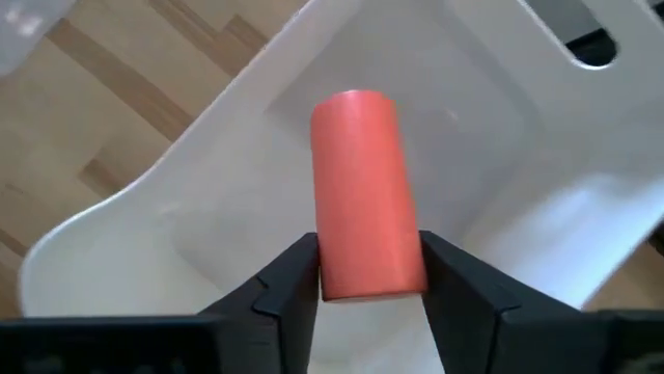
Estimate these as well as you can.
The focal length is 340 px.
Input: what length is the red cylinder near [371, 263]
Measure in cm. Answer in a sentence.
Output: The span of the red cylinder near [371, 263] along its longest direction is 5.9 centimeters.
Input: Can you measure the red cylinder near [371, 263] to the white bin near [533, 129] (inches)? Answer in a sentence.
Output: In the real scene, the red cylinder near [371, 263] and the white bin near [533, 129] are separated by 5.7 inches, point to point.
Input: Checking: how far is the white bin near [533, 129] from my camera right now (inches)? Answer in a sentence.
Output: In this image, the depth of the white bin near [533, 129] is roughly 7.1 inches.
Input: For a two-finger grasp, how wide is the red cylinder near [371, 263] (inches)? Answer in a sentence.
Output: Side to side, the width of the red cylinder near [371, 263] is about 1.1 inches.
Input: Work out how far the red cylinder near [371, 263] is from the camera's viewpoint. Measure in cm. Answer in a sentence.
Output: The camera sees the red cylinder near [371, 263] at a depth of 8.6 centimeters.
